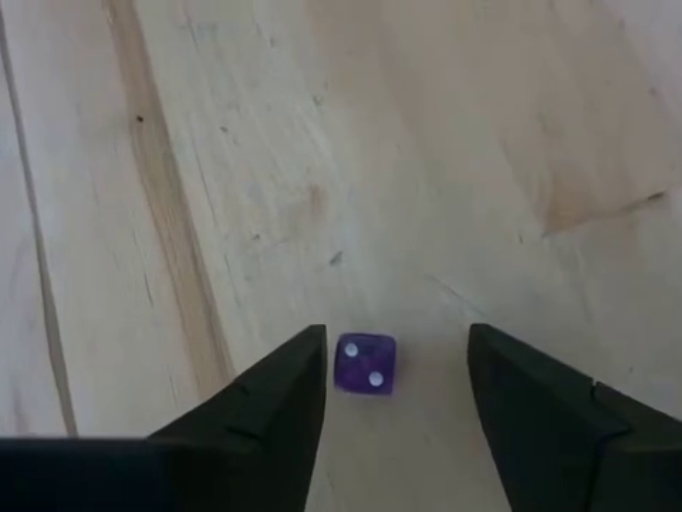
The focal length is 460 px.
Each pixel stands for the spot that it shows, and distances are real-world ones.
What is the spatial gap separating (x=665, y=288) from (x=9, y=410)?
0.564 ft

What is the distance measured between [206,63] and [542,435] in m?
0.137

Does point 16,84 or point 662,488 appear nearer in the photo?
point 662,488

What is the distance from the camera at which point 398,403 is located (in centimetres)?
11.1

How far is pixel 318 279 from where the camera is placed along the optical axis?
122 mm

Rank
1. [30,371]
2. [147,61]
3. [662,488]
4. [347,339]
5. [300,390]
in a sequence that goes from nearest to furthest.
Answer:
[662,488] → [300,390] → [347,339] → [30,371] → [147,61]

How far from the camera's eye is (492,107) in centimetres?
12.9

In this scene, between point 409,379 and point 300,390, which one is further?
point 409,379

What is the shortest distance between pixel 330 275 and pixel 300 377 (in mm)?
48

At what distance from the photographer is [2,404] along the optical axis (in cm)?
12.4

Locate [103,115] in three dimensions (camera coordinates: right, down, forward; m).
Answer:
(-0.073, -0.043, 0.144)

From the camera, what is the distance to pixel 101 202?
136mm

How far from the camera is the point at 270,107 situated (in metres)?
0.138

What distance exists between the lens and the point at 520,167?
12.3cm

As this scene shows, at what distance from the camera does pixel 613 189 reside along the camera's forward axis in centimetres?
11.9

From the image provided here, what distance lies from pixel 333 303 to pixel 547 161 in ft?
0.229

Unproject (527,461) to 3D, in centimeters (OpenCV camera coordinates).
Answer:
(3.2, 3.5, 7.6)
